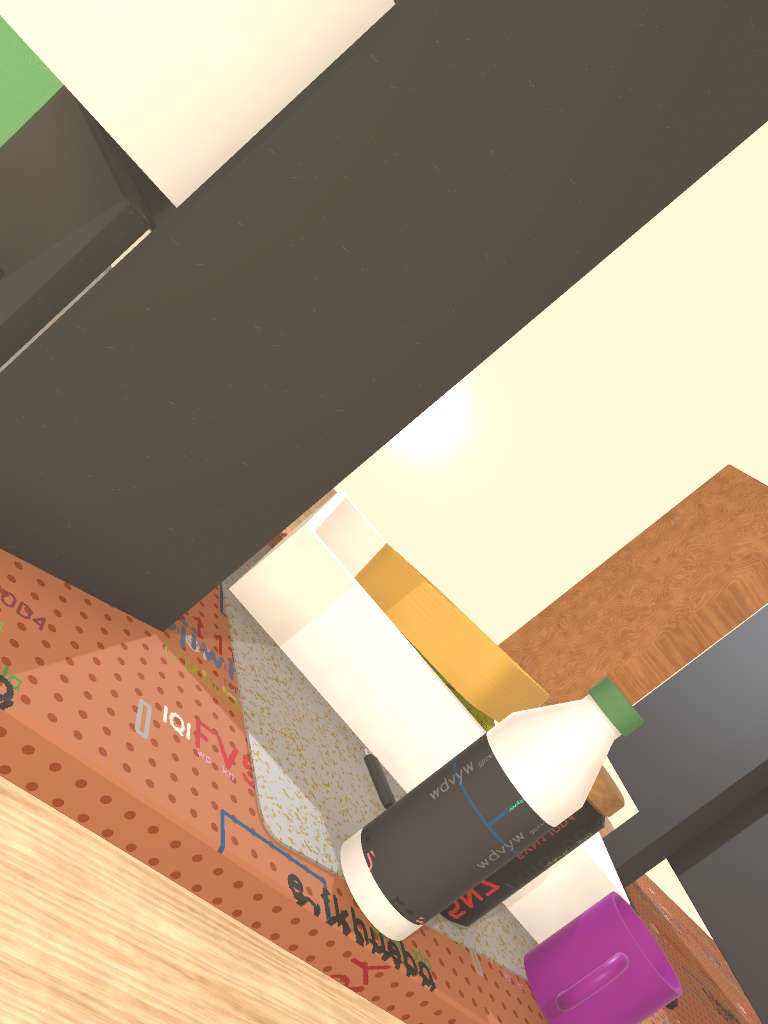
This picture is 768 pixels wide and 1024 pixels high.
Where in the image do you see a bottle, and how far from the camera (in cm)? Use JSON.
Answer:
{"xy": [482, 809], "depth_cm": 38.6}

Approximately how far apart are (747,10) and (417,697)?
447 mm

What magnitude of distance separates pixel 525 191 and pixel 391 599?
377 millimetres

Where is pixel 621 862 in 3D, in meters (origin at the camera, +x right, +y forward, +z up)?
(0.261, 0.827, -0.386)

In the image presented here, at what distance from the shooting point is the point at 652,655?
2510 millimetres

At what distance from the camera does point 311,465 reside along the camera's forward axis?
15.64 inches

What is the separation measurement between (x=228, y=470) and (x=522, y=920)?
432 mm

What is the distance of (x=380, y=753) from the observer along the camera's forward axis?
1.855ft

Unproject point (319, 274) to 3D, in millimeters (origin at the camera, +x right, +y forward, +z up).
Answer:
(-29, 333, 105)

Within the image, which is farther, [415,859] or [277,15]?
[415,859]

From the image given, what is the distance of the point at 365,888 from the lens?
1.300 ft

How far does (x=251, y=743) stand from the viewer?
16.57 inches

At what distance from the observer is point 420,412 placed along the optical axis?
405mm

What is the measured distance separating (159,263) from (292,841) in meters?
0.285

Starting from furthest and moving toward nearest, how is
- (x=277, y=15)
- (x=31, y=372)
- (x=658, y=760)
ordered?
1. (x=658, y=760)
2. (x=31, y=372)
3. (x=277, y=15)

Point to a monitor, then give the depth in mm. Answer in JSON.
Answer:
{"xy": [710, 801], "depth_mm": 811}

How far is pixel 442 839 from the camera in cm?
38.9

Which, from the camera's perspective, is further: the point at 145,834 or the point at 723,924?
the point at 723,924

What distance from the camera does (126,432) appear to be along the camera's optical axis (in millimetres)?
342
